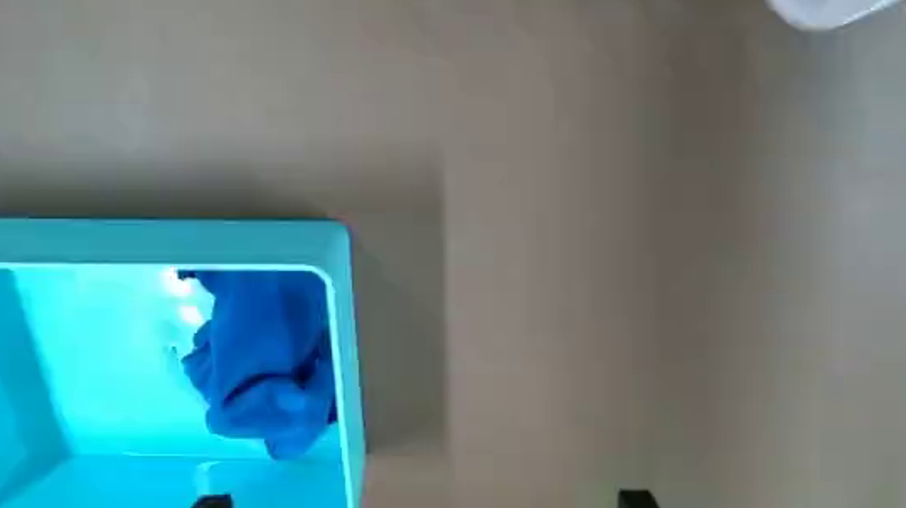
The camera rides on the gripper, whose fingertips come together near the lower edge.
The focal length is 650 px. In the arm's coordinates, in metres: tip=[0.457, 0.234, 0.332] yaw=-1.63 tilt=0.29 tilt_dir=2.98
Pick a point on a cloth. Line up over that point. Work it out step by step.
Cloth: at (258, 362)
Where the gripper would land: (470, 160)
Error right in the picture ≈ -0.149 m
Error up in the picture ≈ -0.128 m
Picture right, in the arm's axes = (cos(yaw), sin(yaw)) = (cos(-1.63), sin(-1.63)) = (-0.059, -0.998)
Picture up, in the arm's axes = (-sin(yaw), cos(yaw)) = (0.998, -0.059)
Move = error right * picture right + error up * picture up = -0.149 * (-0.059, -0.998) + (-0.128) * (0.998, -0.059) = (-0.119, 0.156) m
New position = tip + move = (0.457, 0.234) + (-0.119, 0.156) = (0.338, 0.390) m
Distance to move = sqrt((-0.119)^2 + 0.156^2) = 0.196 m
Lined up already (within 0.02 m)? 0.196 >= 0.02, so no
